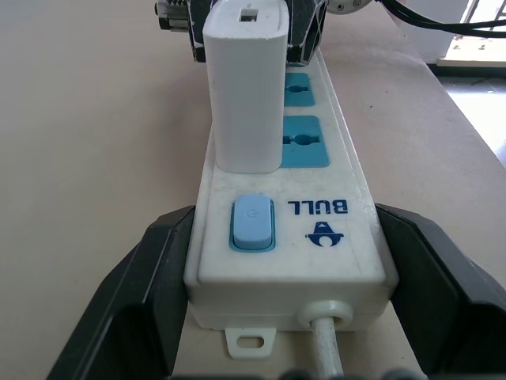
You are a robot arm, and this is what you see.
Is it the power strip or the blue rocker switch that's farther from the camera? Answer in a sentence. Answer: The power strip is deeper.
What's the minimum gripper opening that fits around the blue rocker switch? Tell me briefly. Answer: Roughly 1.2 centimetres.
How far from the camera would you say the white charger is? Answer in a sentence. Answer: It's roughly 8.9 centimetres from the lens.
